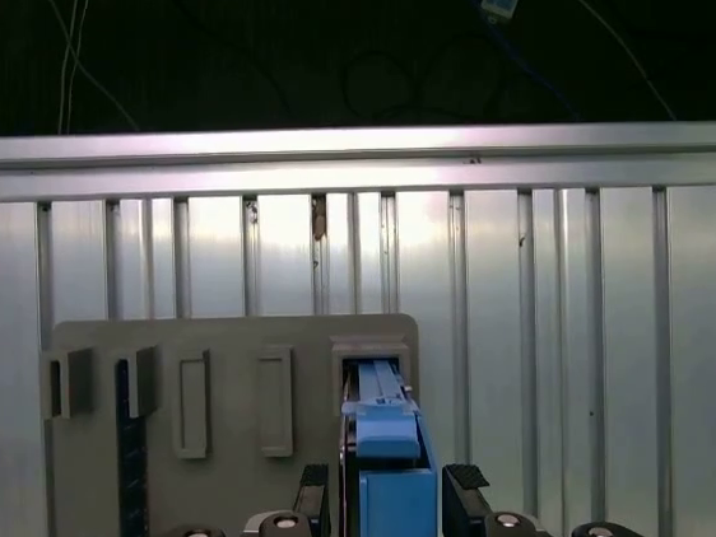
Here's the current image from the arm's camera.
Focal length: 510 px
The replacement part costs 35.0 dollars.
Query: From where the camera sits, does the blue carrier at (393, 502) lie nearer than pixel (545, 106)?
Result: yes
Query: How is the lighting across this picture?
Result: The metal surface is brightly lit and shiny, while the top of the picture is very dark.
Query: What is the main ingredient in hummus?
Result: Chickpeas
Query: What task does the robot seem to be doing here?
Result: It seems to be putting a blue part into, or pulling it out of, a slot in a grey panel.
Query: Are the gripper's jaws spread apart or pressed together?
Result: Spread apart
Query: Tell me which of pixel (571, 390) and pixel (93, 15) is more distant from the lens.
Result: pixel (93, 15)
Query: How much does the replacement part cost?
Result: The replacement part costs 35.0 dollars.
Query: Let me know the depth of pixel (586, 500).
Result: 29.0 cm
